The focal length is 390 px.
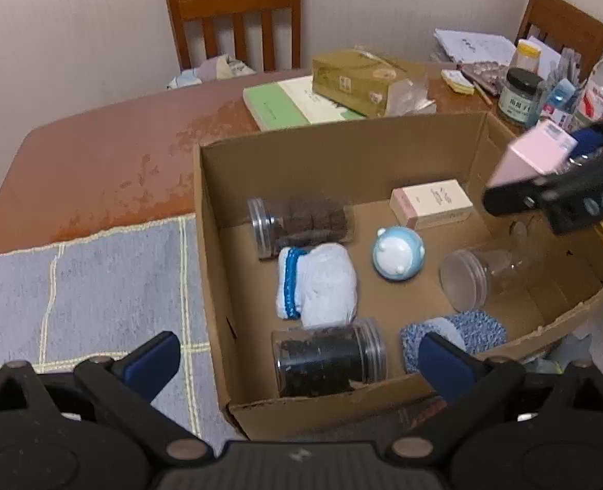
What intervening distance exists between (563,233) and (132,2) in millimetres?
1163

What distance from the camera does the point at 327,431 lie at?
0.255 metres

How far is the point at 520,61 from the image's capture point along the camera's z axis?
22.52 inches

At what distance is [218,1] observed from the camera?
2.902 ft

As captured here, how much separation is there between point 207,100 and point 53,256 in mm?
332

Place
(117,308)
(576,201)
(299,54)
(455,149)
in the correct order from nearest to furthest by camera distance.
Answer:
(576,201)
(117,308)
(455,149)
(299,54)

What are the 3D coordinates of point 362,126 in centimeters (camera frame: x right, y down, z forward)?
(5.4, -10.4, 32.5)

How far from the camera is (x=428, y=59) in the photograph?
1.237m

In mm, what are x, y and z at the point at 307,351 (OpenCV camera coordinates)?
(4, 70, 245)

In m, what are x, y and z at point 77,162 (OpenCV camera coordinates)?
(-0.316, -0.116, 0.469)

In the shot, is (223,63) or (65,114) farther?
(65,114)

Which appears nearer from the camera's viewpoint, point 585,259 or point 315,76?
point 585,259

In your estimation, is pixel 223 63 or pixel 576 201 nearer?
pixel 576 201

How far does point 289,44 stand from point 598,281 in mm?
1069

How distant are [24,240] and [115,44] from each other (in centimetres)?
85.2

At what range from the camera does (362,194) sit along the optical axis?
38.9 centimetres

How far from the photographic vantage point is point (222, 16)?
0.941 m

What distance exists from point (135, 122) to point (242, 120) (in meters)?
0.171

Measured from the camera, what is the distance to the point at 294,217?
33.3 cm

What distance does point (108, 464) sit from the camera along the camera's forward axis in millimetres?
51

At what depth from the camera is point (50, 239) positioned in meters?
0.378

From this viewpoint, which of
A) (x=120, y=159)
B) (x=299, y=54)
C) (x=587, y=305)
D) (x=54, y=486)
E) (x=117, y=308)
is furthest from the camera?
(x=299, y=54)

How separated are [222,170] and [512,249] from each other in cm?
27.0
